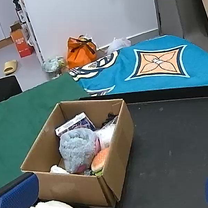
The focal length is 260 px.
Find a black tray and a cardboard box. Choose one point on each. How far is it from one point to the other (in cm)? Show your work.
Black tray: at (187, 147), depth ≈ 50.8 cm
Cardboard box: at (75, 189), depth ≈ 40.0 cm
Difference across the image ≈ 21.2 cm
Depth difference = 50.8 - 40.0 = 10.8 cm
Straight-line distance = sqrt(difference across the image^2 + depth difference^2) = sqrt(21.2^2 + 10.8^2) = 23.8 cm
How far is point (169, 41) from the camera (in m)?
0.88
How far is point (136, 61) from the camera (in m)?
0.83
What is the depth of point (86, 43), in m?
1.59
